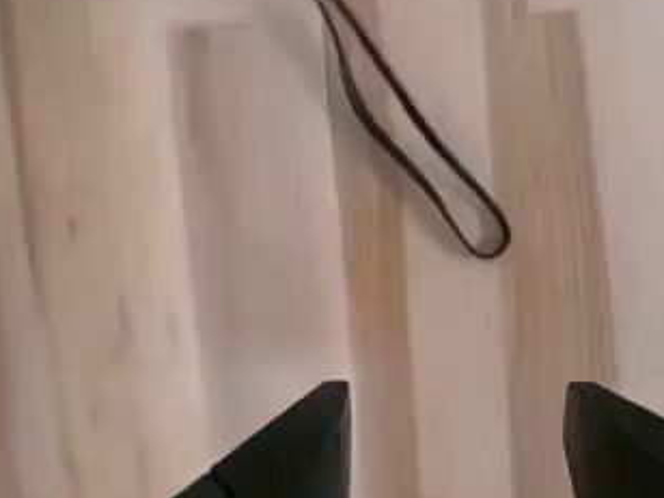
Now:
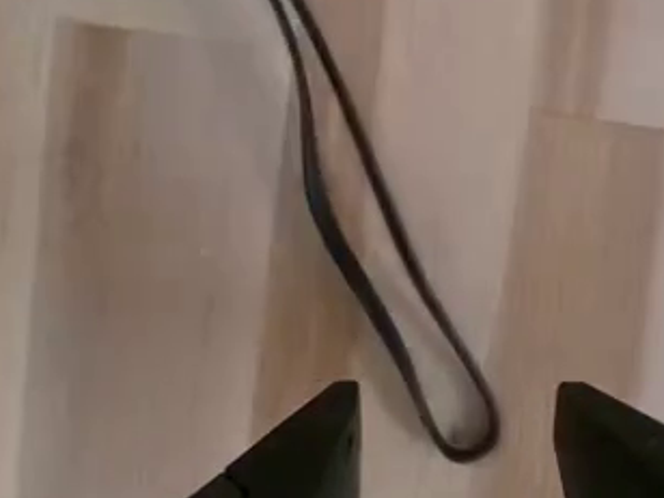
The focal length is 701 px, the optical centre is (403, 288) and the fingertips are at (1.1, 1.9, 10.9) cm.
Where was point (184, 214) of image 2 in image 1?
[272, 139]
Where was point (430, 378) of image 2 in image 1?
[458, 211]
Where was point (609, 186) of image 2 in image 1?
[545, 57]
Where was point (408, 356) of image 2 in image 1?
[441, 199]
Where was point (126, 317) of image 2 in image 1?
[248, 218]
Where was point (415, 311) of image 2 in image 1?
[439, 168]
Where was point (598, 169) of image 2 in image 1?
[536, 49]
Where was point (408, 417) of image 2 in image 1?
[449, 240]
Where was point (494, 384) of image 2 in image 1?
[501, 205]
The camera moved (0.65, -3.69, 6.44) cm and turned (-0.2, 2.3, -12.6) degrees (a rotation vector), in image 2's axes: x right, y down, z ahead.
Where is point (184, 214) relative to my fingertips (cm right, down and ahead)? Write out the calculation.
In image 1: (272, 139)
Lens distortion: small
Corrected for the turn = (272, 139) rotated by (0.2, -2.3, 12.6) degrees = (279, 107)
Disparity in y = 107 - 214 = -107 px
Pixels from centre = 107 - 288 = -181 px
Depth = (focal length * move down - pixels from centre * move ahead) / disparity = (701 * (-3.69) - (-181) * 6.44) / (-107) = (-2586.69 - (-1165.64)) / (-107) = -1421.05 / (-107) = 13.3 cm
Right of the camera = (x - centre x) * depth / focal length = (184 - 403) * 13.3 / 701 = -4.2 cm
Down from the camera = (y - centre y) * depth / focal length = (214 - 288) * 13.3 / 701 = -1.4 cm
From the fingertips = (right, down, depth) - fingertips = (-4.2, -1.4, 13.3) - (1.1, 1.9, 10.9) = (-5.3, -3.3, 2.4) cm
Between the fingers? no
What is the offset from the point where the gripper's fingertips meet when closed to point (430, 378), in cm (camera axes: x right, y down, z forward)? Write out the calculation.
In image 1: (458, 211)
Lens distortion: small
Corrected for the turn = (458, 211) rotated by (0.2, -2.3, 12.6) degrees = (446, 220)
Disparity in y = 220 - 378 = -158 px
Pixels from centre = 220 - 288 = -68 px
Depth = (focal length * move down - pixels from centre * move ahead) / disparity = (701 * (-3.69) - (-68) * 6.44) / (-158) = (-2586.69 - (-437.92)) / (-158) = -2148.77 / (-158) = 13.6 cm
Right of the camera = (x - centre x) * depth / focal length = (430 - 403) * 13.6 / 701 = 0.5 cm
Down from the camera = (y - centre y) * depth / focal length = (378 - 288) * 13.6 / 701 = 1.7 cm
From the fingertips = (right, down, depth) - fingertips = (0.5, 1.7, 13.6) - (1.1, 1.9, 10.9) = (-0.6, -0.2, 2.7) cm
Between the fingers? no
